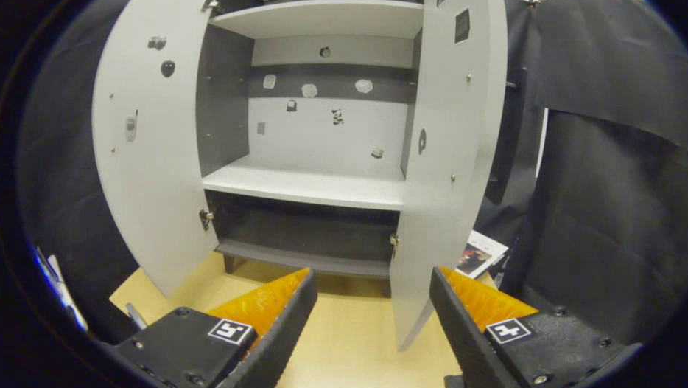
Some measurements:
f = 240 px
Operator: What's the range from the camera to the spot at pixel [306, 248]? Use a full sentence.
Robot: In this image, the depth of the spot at pixel [306, 248] is roughly 621 millimeters.
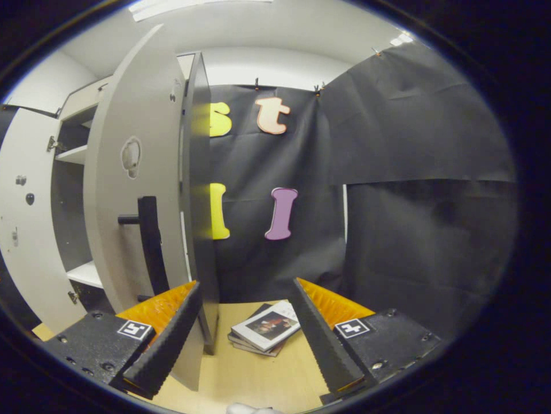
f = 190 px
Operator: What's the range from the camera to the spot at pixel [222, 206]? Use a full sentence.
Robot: In this image, the depth of the spot at pixel [222, 206] is roughly 844 millimeters.
